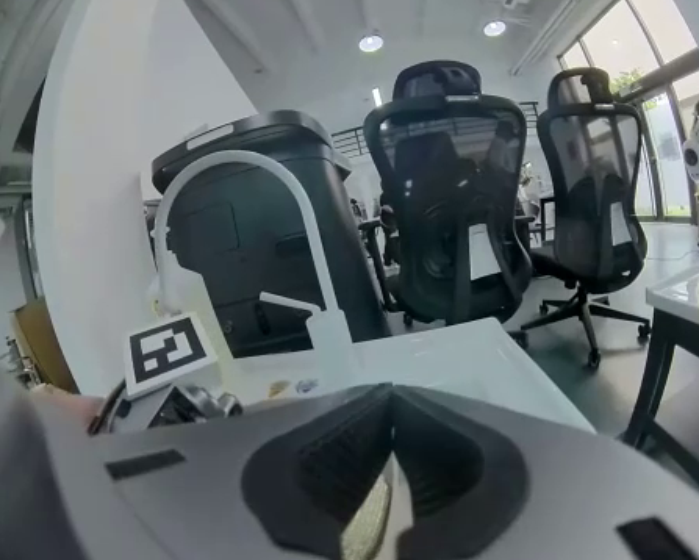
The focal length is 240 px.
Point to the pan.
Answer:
[366, 543]

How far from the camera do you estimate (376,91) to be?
4291 mm

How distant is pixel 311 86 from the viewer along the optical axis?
171.30 inches

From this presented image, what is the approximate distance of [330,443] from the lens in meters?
0.070

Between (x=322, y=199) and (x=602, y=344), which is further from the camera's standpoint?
(x=602, y=344)

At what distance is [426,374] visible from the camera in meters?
0.314

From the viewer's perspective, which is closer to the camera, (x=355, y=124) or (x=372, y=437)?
(x=372, y=437)

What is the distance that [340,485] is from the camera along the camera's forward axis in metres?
0.074

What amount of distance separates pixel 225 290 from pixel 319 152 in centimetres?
42.8

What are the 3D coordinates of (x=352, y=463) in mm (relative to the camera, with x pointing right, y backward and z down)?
(-2, -79, 70)

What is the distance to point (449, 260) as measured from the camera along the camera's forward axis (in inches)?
27.20

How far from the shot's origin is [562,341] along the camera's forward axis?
834 mm

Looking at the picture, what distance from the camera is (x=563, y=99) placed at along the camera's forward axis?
48.2 cm

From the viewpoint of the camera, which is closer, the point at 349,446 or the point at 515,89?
the point at 349,446

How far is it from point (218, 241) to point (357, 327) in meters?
0.418

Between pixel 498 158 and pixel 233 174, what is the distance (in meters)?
0.733

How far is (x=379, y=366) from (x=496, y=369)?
6.84 inches

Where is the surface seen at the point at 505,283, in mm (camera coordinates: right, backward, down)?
(467, -610, 15)
